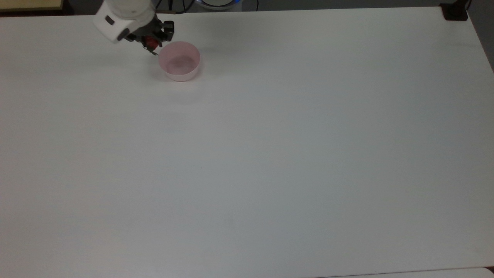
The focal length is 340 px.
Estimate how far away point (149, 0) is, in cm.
67.2
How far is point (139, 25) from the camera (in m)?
0.703
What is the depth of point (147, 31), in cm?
75.9
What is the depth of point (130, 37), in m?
0.838
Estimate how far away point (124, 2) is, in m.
0.617
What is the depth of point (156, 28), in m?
0.796
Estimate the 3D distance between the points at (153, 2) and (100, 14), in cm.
10.8
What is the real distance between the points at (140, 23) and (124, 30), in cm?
3.7
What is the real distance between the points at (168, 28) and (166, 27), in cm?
0.4
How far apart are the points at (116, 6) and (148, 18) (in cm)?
7.7
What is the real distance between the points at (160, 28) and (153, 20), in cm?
5.2
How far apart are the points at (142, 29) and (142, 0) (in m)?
0.101
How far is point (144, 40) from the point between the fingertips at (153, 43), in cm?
2.3
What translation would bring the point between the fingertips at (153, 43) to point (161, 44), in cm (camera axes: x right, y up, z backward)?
2.5, -0.8, 1.5
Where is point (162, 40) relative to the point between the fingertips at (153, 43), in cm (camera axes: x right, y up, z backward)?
3.5, -0.5, 4.2
